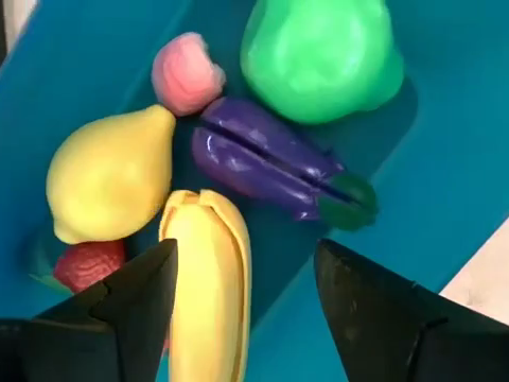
If you tore the picture into two strips with a vertical tear separating the banana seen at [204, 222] from the strawberry seen at [92, 259], which strip would the banana be on, the left or right strip?

right

If someone pokes the right side of the banana from the camera's perspective, does it slide closer or farther with respect to the strawberry seen at [92, 259]?

closer

